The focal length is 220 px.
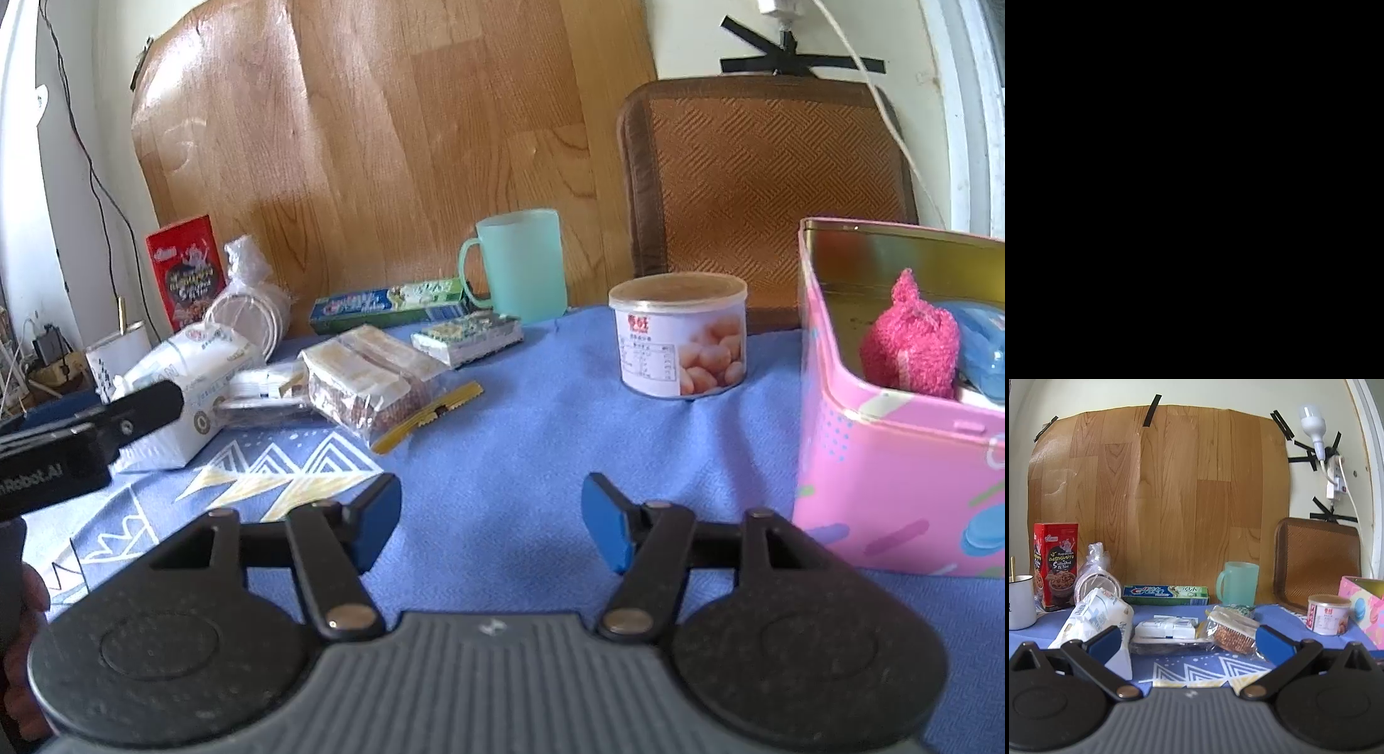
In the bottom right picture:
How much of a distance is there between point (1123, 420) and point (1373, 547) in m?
0.950

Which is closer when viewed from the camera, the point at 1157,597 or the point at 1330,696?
the point at 1330,696

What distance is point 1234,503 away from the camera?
546 millimetres

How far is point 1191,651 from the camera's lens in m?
0.267

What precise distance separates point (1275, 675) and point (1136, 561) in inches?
20.45

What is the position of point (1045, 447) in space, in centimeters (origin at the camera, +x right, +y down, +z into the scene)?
(-44.4, -36.1, 44.6)

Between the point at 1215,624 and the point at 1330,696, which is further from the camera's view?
the point at 1215,624

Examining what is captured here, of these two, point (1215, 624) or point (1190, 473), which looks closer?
point (1215, 624)

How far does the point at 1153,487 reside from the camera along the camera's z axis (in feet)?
1.716

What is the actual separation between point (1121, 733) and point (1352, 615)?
478mm

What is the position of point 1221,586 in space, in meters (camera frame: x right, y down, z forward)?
(0.057, 0.045, 0.480)

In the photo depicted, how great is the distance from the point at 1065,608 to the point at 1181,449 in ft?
1.600

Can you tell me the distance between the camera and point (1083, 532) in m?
0.519

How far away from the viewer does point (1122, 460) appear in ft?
1.636

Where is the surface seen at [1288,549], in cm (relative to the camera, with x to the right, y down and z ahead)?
(25.2, -4.9, 55.0)

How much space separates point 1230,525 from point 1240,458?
0.636ft

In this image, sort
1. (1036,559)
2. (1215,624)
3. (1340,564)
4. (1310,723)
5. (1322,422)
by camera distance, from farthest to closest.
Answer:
(1340,564)
(1322,422)
(1036,559)
(1215,624)
(1310,723)

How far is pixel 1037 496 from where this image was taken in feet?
1.546

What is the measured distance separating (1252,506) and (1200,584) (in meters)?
0.253

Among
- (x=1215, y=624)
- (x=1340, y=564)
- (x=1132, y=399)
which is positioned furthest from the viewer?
(x=1340, y=564)

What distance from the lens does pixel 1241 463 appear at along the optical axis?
1.734 feet

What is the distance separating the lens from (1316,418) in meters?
0.422

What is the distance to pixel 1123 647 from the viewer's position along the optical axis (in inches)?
7.59
